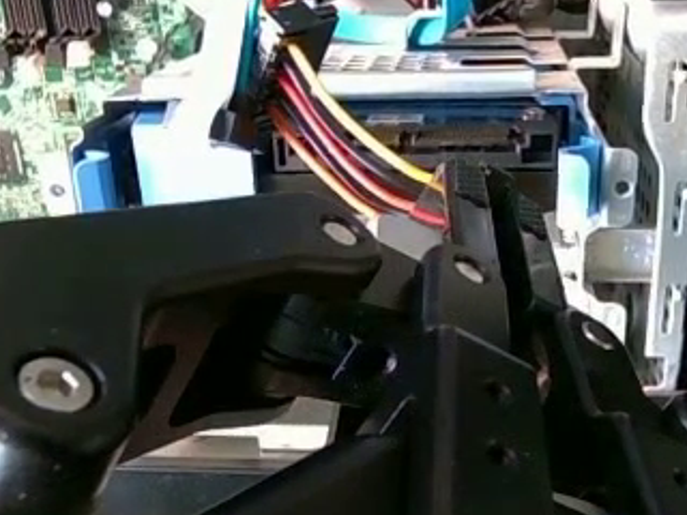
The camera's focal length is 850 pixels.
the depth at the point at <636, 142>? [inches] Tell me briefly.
The depth at the point at <636, 142> is 7.1in.
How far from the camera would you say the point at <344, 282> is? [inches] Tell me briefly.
The depth at the point at <344, 282> is 4.4in.
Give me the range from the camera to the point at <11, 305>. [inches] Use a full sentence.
Seen from the camera, the point at <11, 305> lies at a depth of 3.2in.
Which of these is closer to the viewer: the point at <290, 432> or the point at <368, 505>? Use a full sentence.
Between the point at <290, 432> and the point at <368, 505>, the one more in the foreground is the point at <368, 505>.
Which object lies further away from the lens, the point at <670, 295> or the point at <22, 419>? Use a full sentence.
Given the point at <670, 295> and the point at <22, 419>, the farther one from the lens is the point at <670, 295>.
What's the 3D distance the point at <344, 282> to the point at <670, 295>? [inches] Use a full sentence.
The distance of the point at <344, 282> from the point at <670, 295> is about 3.8in.
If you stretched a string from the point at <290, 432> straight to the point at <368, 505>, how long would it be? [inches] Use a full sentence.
Between the point at <290, 432> and the point at <368, 505>, the distance is 5.0in.
